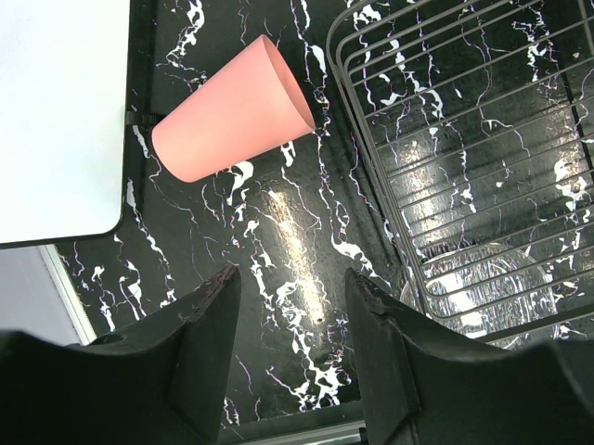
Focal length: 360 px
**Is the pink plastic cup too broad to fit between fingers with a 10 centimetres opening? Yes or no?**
No.

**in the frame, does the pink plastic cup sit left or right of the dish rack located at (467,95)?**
Left.

